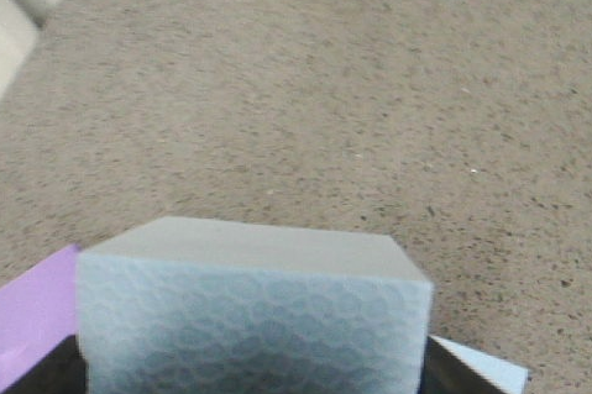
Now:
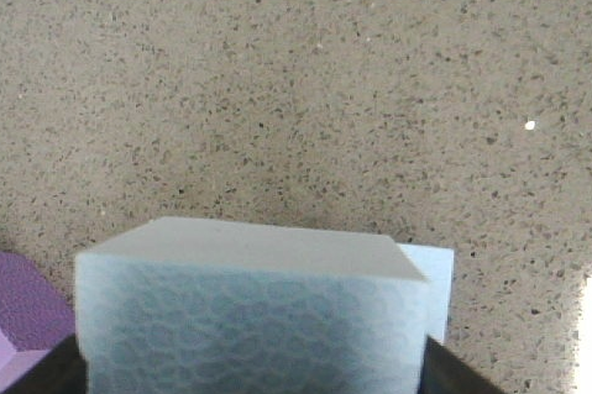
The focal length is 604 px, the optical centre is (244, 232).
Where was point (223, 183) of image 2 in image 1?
hidden
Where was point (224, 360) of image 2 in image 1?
moved
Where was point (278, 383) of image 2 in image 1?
moved
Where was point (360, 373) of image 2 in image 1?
moved
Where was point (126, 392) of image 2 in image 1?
moved
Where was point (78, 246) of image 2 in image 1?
hidden
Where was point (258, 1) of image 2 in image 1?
[387, 116]
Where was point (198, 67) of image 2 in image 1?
[320, 156]
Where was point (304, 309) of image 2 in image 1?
moved
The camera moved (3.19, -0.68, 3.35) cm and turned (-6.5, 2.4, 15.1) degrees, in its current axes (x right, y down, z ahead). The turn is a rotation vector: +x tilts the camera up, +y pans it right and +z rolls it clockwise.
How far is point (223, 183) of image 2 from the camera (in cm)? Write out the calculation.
Same point in image 1: hidden, so can't triangulate
Estimated depth ≈ 26.7 cm
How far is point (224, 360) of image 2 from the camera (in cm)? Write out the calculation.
Same point in image 1: it moved, so can't triangulate
Estimated depth ≈ 9.7 cm
